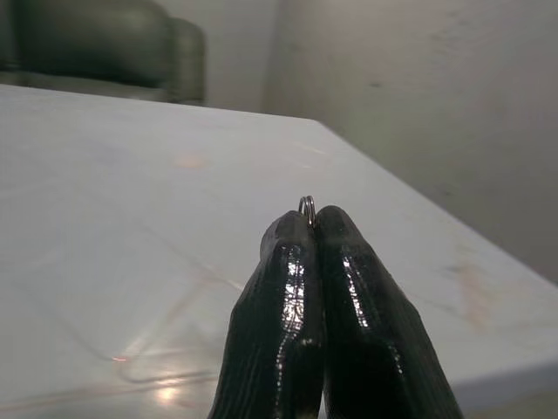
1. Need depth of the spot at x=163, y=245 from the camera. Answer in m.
0.325 meters
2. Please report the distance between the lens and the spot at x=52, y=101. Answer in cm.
89.0 centimeters
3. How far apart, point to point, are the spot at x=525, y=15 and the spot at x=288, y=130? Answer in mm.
585 millimeters
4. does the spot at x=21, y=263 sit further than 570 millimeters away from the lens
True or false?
false
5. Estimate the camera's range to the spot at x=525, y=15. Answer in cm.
77.8 centimeters
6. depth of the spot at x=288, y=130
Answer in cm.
86.1 centimeters
